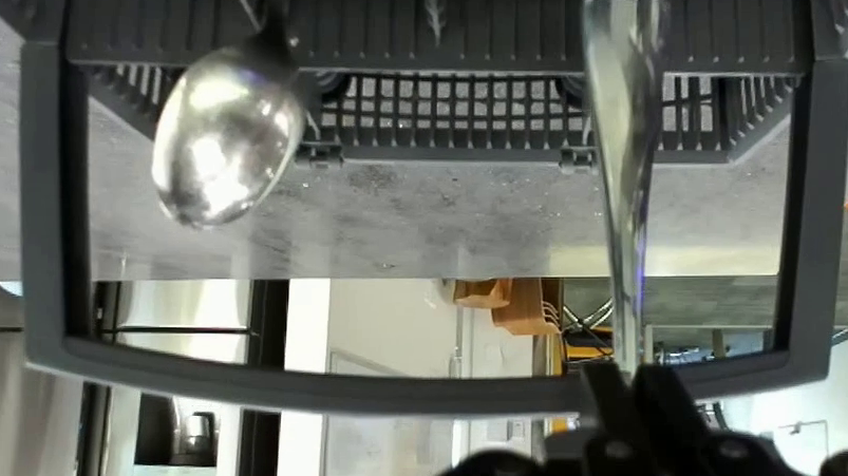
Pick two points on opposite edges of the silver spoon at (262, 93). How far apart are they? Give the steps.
Real size ~ 3.3 cm
Endpoints: (187, 69), (305, 108)
Apparent size = sqrt((305 - 187)**2 + (108 - 69)**2) = 124 px
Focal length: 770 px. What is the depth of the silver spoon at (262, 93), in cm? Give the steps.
Depth = focal length * real size / apparent size = 770 * 3.3 / 124 = 20.5 cm
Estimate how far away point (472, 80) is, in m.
0.288
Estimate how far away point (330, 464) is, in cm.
268.1
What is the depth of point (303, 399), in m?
0.205
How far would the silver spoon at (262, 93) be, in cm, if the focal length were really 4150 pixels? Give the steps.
Depth = focal length * real size / apparent size = 4150 * 3.3 / 124 = 110.4 cm
